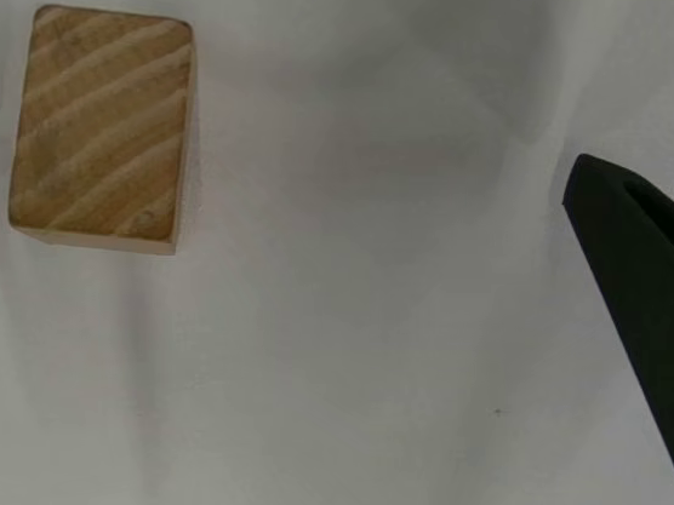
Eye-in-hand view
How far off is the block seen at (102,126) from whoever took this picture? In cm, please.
Approximately 11.5 cm.
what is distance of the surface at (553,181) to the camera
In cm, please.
Approximately 14.3 cm.
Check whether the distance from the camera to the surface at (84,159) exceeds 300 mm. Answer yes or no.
No.
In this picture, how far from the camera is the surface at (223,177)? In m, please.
Approximately 0.138 m.
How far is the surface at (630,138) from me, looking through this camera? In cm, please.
Approximately 13.9 cm.
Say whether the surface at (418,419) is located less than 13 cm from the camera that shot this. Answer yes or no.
No.
